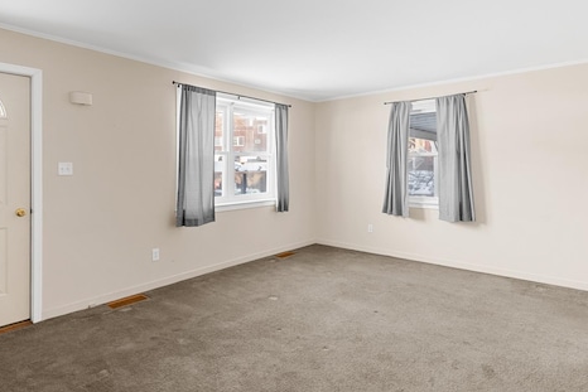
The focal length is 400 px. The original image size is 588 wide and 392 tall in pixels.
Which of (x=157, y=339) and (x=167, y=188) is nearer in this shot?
(x=157, y=339)

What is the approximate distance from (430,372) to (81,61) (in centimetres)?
370

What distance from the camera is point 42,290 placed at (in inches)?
127

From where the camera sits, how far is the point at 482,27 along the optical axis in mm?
3318

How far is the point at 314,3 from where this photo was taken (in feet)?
8.91

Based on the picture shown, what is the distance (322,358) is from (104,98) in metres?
2.93

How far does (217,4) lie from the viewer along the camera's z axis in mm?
2671

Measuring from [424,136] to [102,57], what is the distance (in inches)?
164

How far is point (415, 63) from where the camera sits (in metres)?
4.36

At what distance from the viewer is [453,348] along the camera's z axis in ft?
10.0

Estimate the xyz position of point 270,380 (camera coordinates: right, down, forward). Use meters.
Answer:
(-0.15, 1.13, 2.51)

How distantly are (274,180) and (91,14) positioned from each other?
3.48 meters

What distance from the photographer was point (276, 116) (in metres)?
5.66

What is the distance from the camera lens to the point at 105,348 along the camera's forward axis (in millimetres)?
2797

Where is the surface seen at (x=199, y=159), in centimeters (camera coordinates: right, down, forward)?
(-108, -42, 447)

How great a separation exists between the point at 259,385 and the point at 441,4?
9.10 ft

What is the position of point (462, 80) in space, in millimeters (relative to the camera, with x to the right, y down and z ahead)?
(2062, -1447, 5130)

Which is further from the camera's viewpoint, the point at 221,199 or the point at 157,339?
the point at 221,199

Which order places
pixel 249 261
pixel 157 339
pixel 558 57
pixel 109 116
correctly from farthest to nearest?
pixel 249 261
pixel 558 57
pixel 109 116
pixel 157 339

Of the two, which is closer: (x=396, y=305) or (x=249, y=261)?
(x=396, y=305)

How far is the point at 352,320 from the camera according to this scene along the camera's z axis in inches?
139

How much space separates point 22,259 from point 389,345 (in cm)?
300

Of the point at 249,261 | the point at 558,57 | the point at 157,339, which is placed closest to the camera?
the point at 157,339
